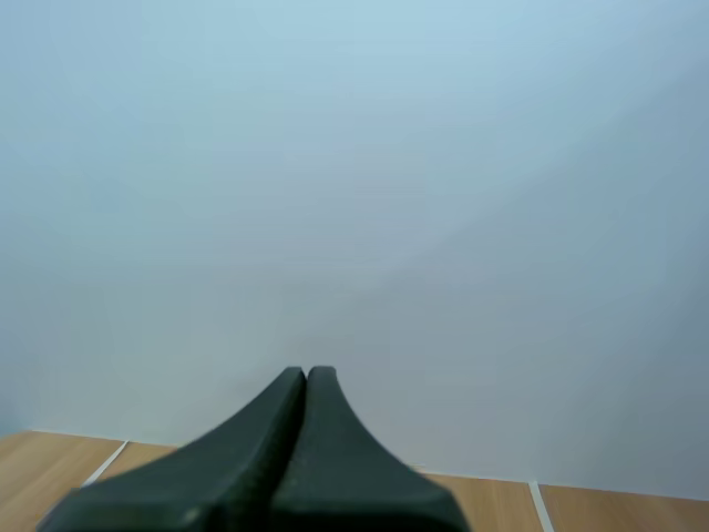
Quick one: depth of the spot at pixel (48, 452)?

Roughly 66.5 cm.

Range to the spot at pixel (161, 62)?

48.1 cm or so.

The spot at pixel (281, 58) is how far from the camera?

The spot at pixel (281, 58) sits about 46.4 cm away.

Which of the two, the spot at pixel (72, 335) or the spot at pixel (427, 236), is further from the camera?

The spot at pixel (72, 335) is deeper.

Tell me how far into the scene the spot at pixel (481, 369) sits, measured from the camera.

I'd estimate 55.8 cm.

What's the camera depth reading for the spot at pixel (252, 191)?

Its depth is about 52.3 cm.

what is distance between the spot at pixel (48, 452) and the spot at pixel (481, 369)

66.9 cm

